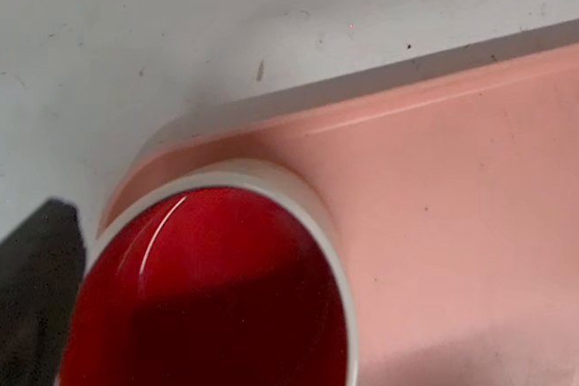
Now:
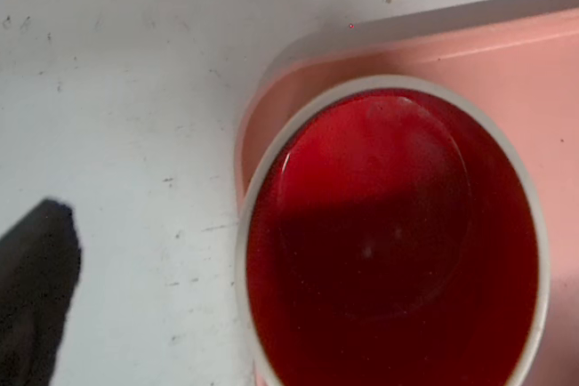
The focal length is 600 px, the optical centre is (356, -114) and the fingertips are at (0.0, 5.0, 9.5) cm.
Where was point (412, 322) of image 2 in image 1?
out of view
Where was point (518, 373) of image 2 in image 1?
out of view
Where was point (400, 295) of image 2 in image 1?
[256, 380]
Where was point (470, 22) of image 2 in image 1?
[338, 96]
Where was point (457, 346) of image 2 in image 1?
out of view
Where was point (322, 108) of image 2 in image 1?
[151, 205]
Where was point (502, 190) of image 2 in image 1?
[333, 275]
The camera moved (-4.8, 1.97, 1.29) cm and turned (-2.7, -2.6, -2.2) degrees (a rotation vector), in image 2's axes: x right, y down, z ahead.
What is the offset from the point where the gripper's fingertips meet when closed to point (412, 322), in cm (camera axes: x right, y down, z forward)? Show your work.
Match in image 1: out of view, so can't triangulate
Depth ≈ 21.3 cm
Right of the camera ≈ 2.0 cm
Down from the camera ≈ 14.5 cm
Offset = (right, down, depth) − fingertips = (2.0, 14.5, 21.3) − (0.0, 5.0, 9.5) = (2.0, 9.5, 11.8) cm
Between the fingers? no
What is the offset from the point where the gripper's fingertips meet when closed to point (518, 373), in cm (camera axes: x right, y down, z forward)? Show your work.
Match in image 1: out of view, so can't triangulate
Depth ≈ 15.1 cm
Right of the camera ≈ 4.1 cm
Down from the camera ≈ 11.5 cm
Offset = (right, down, depth) − fingertips = (4.1, 11.5, 15.1) − (0.0, 5.0, 9.5) = (4.1, 6.5, 5.6) cm
Between the fingers? no
